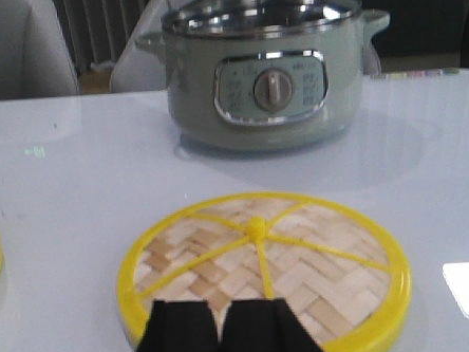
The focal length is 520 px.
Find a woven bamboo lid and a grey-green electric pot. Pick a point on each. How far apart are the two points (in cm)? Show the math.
Woven bamboo lid: at (303, 249), depth ≈ 38.0 cm
Grey-green electric pot: at (263, 56), depth ≈ 53.7 cm
Offset in the image plane ≈ 18.4 cm
Depth offset = 53.7 - 38.0 = 15.7 cm
Distance = √(offset in the image plane² + depth offset²) = √(18.4² + 15.7²) = 24.2 cm
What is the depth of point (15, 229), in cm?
51.4
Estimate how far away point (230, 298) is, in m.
0.347
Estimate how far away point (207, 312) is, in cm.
10.7
